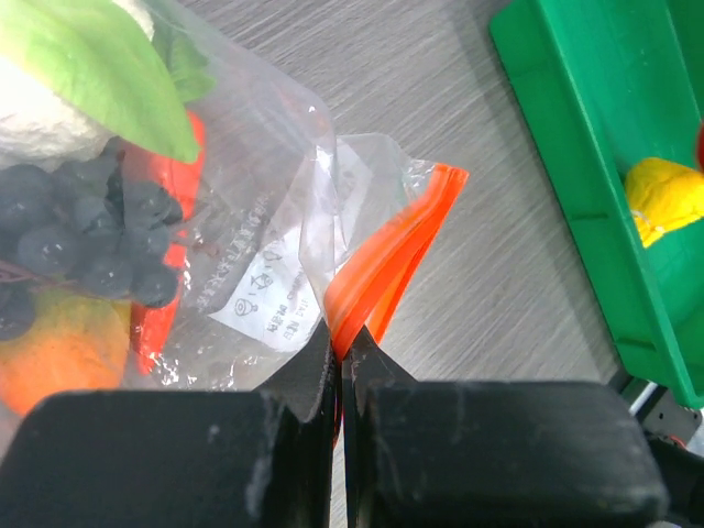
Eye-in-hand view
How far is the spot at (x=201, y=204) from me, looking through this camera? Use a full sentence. From where the picture was taken, the spot at (x=201, y=204) is about 23 centimetres away.
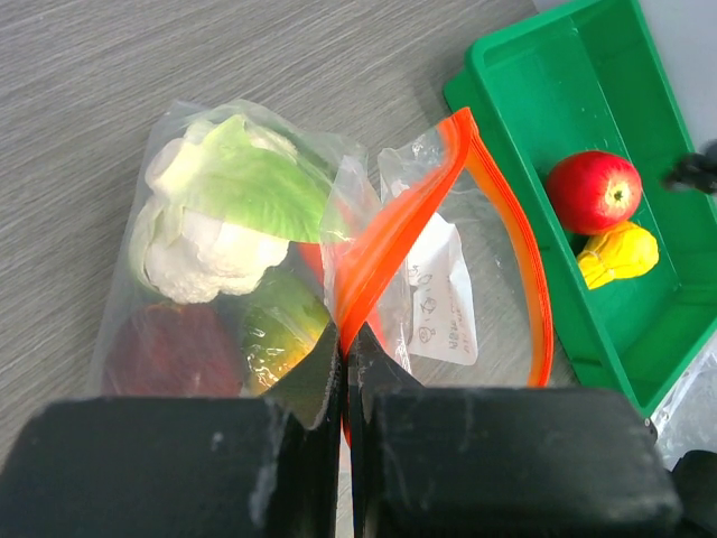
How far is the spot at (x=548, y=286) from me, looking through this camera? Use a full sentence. From where the picture was taken, the spot at (x=548, y=286) is about 42 centimetres away.
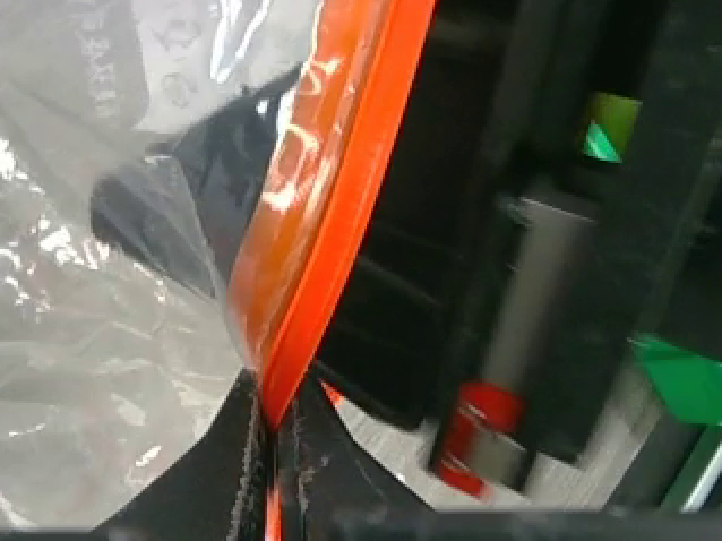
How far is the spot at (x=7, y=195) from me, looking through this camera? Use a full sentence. From where the picture was taken, the spot at (x=7, y=195) is about 32 centimetres away.
